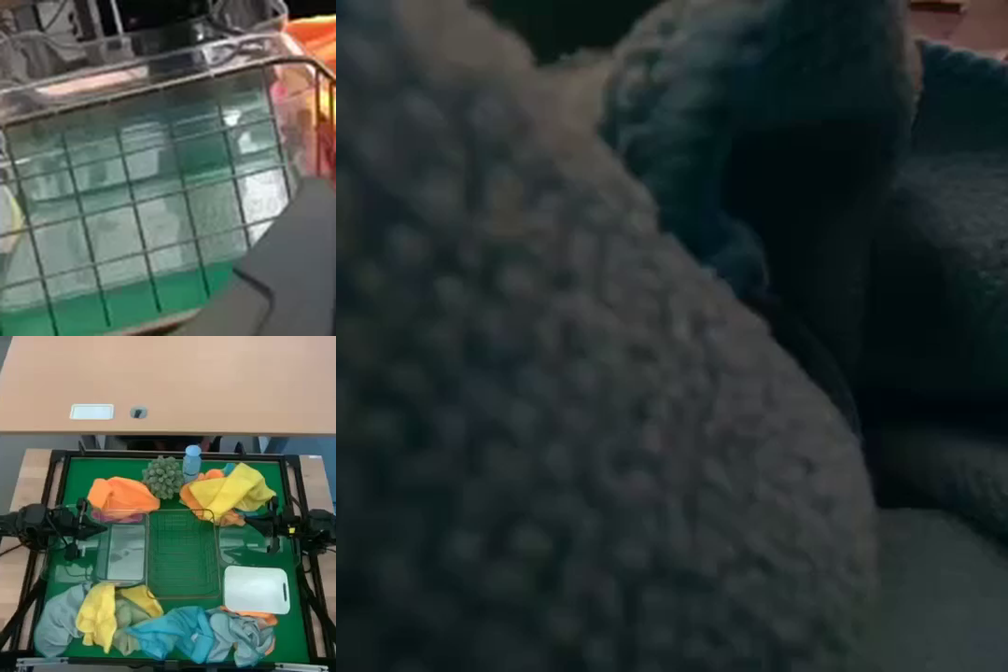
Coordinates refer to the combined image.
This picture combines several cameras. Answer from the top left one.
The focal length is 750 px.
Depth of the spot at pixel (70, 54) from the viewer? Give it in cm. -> 58.9 cm
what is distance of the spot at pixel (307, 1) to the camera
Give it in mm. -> 2739 mm
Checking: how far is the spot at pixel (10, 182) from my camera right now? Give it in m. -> 0.434 m
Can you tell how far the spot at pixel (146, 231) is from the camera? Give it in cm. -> 45.3 cm
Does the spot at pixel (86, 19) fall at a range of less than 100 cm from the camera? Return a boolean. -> True
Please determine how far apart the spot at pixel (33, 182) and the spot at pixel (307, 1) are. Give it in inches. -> 96.9 in
